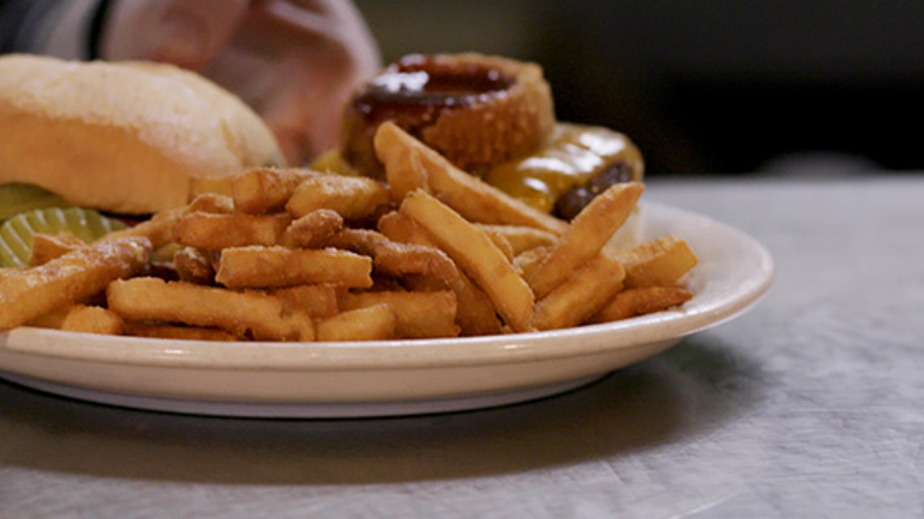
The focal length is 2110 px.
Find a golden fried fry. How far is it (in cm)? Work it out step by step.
Position in the image: (208, 309)
Opposite edges: (105, 292), (314, 326)
Span in pixels = √((314 − 105)² + (326 − 292)²) = 212 px
Actual span ≈ 5.7 cm
Depth = focal length × actual span / span in pixels = 2110 × 5.7 / 212 = 56.7 cm
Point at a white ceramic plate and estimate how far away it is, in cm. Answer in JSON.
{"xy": [323, 362], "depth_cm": 54.4}
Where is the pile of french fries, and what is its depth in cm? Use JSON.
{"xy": [335, 261], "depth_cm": 56.7}
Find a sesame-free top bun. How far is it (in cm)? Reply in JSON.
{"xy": [79, 131], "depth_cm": 72.8}
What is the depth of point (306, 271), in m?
0.57
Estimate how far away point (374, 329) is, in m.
0.56
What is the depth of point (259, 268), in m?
0.56
